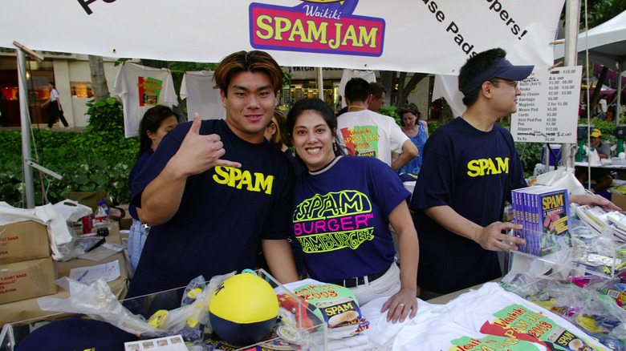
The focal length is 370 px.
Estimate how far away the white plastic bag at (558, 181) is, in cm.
272.5
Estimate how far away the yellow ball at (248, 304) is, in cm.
90.4
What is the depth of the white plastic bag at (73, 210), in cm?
274.4
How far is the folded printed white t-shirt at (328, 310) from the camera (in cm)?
117.6
